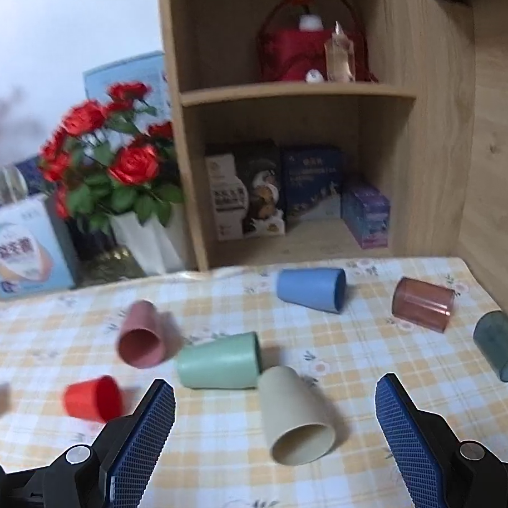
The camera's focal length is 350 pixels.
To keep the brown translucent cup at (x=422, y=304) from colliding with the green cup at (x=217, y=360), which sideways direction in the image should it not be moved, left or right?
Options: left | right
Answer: left
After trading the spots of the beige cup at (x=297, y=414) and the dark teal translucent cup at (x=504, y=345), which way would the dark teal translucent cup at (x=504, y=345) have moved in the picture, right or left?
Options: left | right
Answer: left
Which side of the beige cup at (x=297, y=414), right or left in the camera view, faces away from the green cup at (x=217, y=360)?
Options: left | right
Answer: right
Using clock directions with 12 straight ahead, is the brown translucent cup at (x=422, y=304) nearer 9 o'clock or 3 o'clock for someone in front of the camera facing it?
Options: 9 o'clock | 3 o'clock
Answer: 9 o'clock
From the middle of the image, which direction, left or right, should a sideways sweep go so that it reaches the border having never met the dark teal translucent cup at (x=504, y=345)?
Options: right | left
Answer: left
